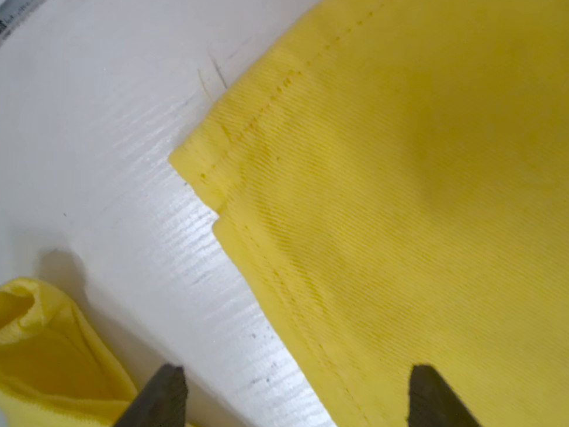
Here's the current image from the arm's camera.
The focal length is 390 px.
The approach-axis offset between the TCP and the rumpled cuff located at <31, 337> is 0.04 m.
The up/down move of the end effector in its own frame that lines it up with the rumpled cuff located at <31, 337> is 0.03 m down.
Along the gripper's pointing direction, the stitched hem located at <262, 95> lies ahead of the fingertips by 0.06 m.
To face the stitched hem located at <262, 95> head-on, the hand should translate 0.01 m to the left and 0.05 m up.
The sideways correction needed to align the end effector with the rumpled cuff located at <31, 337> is 0.10 m to the left.
